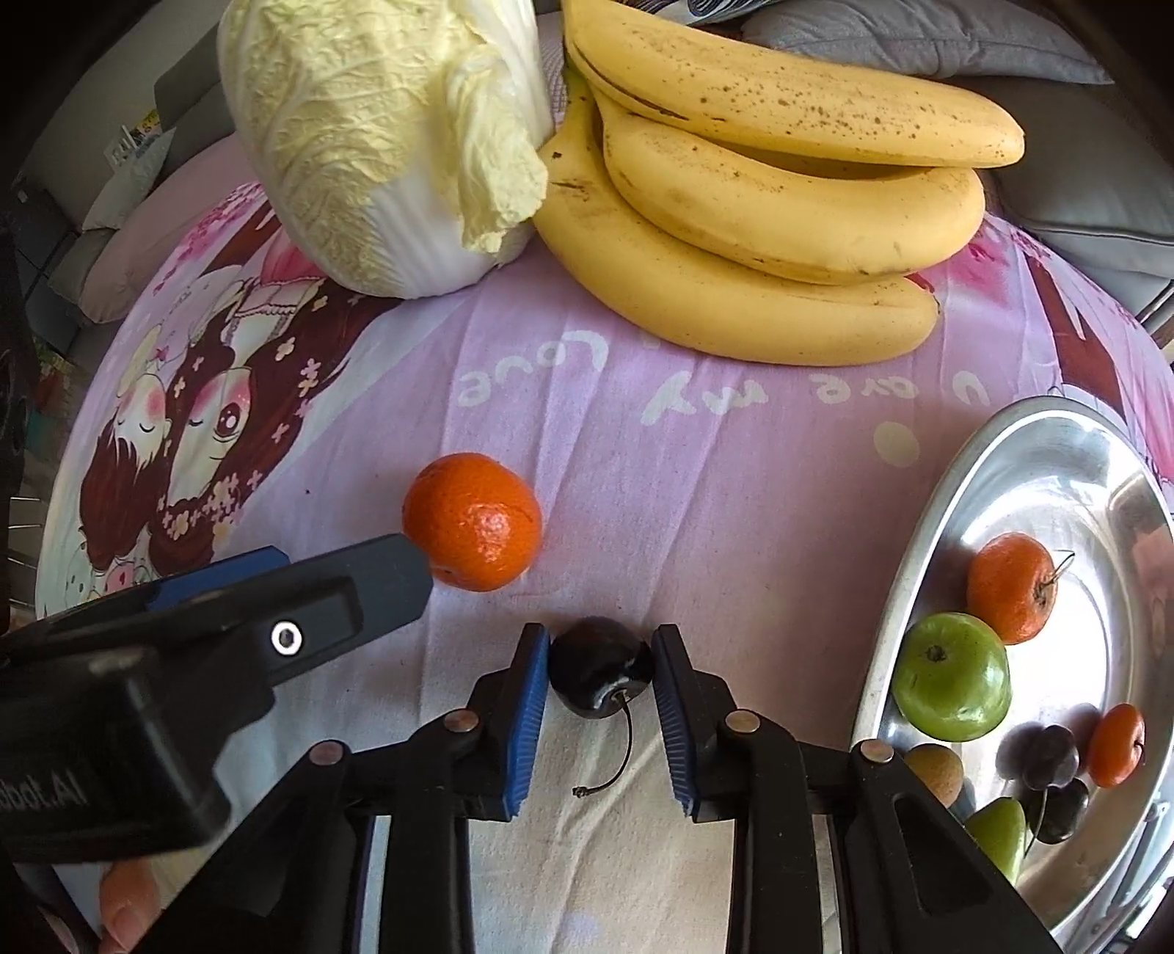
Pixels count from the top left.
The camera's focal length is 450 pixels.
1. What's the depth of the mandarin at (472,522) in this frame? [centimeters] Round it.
11 centimeters.
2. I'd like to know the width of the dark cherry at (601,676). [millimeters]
26 millimeters.
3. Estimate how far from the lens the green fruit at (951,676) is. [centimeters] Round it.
8 centimeters.
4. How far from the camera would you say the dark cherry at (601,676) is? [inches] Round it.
4 inches.
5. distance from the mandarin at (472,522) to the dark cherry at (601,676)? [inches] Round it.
2 inches.
